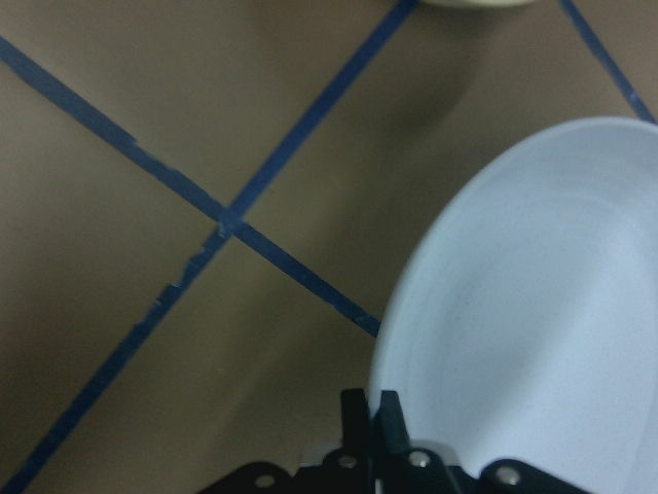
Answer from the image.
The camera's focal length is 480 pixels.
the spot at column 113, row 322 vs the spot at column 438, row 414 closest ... spot at column 438, row 414
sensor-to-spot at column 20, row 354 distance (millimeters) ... 241
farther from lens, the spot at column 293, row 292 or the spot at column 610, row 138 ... spot at column 293, row 292
